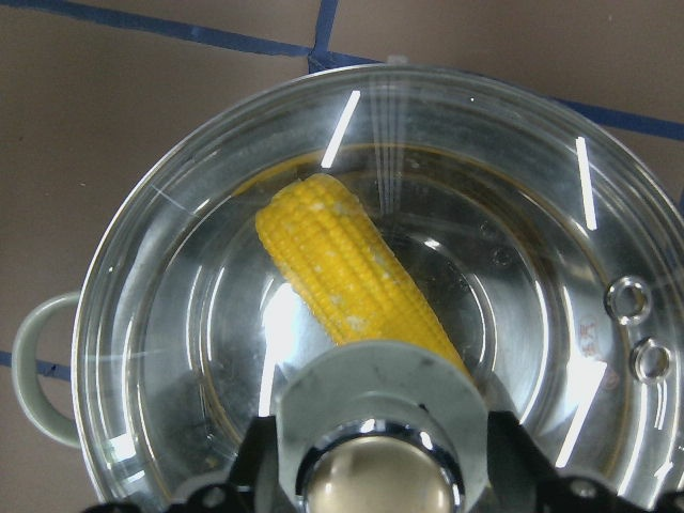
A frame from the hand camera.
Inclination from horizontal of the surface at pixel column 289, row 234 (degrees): 11
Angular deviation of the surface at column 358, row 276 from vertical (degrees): 76
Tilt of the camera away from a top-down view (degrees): 8
